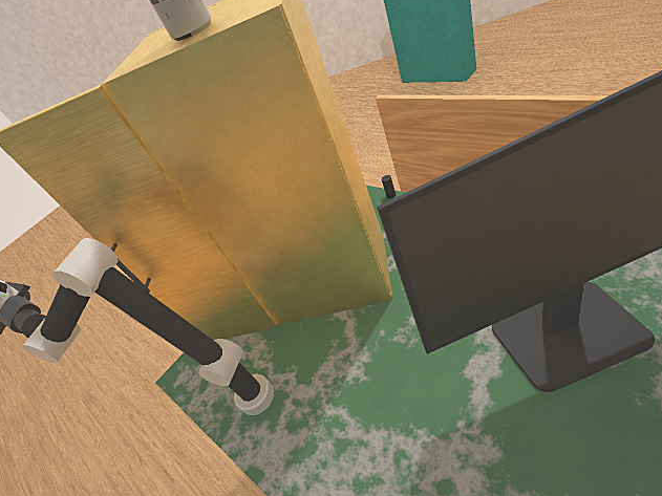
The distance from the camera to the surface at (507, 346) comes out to 783 millimeters.
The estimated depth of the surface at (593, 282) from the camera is 830 millimeters.
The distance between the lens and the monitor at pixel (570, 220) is 573 millimeters.
